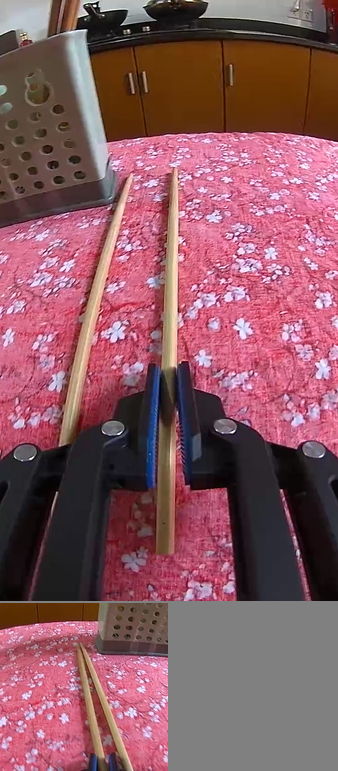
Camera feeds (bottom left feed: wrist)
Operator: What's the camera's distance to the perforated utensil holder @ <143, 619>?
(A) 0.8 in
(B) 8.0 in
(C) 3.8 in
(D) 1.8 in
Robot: (B)
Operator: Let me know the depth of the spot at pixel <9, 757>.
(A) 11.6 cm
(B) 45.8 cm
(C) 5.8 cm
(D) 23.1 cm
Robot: (A)
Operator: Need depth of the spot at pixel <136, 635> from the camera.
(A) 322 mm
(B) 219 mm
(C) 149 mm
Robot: (B)
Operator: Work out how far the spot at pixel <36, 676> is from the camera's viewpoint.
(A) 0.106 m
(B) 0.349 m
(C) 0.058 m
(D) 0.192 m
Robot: (D)
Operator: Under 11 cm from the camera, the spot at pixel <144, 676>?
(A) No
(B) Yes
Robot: (A)
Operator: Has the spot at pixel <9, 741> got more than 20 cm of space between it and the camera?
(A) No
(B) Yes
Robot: (A)
